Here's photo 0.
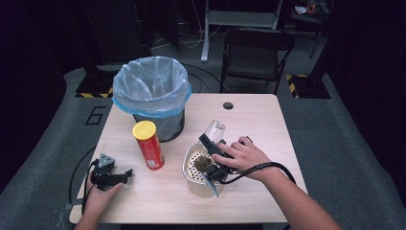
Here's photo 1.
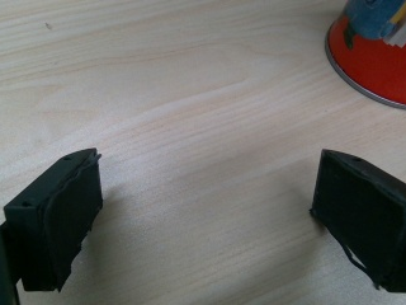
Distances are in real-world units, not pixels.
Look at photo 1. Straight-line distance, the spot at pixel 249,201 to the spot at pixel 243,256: 20 millimetres.
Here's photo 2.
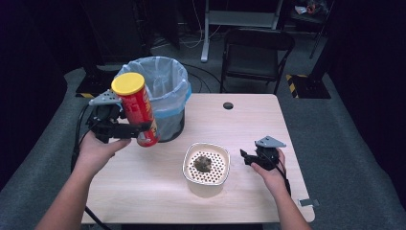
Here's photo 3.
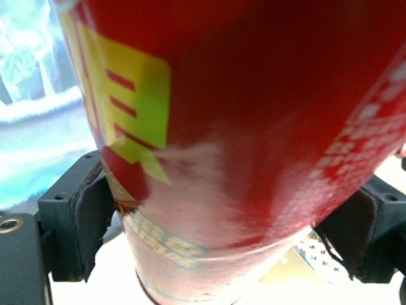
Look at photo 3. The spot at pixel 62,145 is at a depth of 166 millimetres.
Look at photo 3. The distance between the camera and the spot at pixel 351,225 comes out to 81 millimetres.
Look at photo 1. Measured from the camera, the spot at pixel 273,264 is 94 millimetres away.
